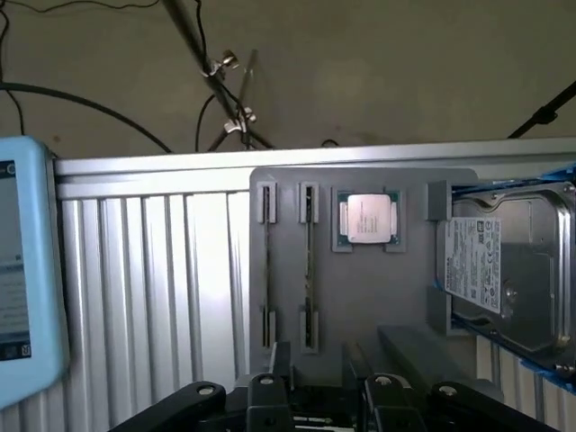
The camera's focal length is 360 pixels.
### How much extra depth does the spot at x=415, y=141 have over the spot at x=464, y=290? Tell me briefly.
91.0 cm more distance.

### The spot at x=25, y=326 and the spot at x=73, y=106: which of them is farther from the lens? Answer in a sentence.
The spot at x=73, y=106 is further.

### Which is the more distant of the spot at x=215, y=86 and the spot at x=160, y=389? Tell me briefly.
The spot at x=215, y=86, I'd say.

